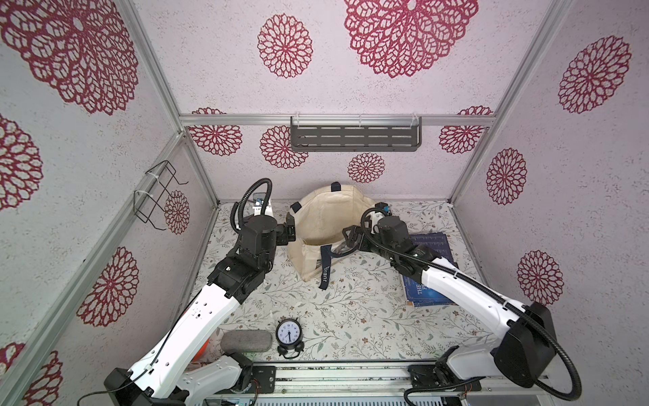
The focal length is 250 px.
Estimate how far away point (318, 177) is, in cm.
118.3
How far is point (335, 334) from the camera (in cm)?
84.3
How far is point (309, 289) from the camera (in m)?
0.94
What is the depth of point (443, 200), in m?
1.25
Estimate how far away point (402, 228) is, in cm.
58.4
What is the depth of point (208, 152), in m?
1.07
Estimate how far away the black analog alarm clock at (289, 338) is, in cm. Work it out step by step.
Physical size ~ 7.7 cm
Edges: (277, 339), (301, 337)
Apparent size = sqrt((301 - 277)**2 + (339 - 337)**2) = 24 px
Depth = focal length * physical size / apparent size = 250 * 7.7 / 24 = 80.2 cm
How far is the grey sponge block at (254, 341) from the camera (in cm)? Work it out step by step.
Physical size ~ 10.2 cm
Edges: (238, 341), (271, 341)
Apparent size = 271 - 238 = 33 px
Depth = focal length * physical size / apparent size = 250 * 10.2 / 33 = 77.3 cm
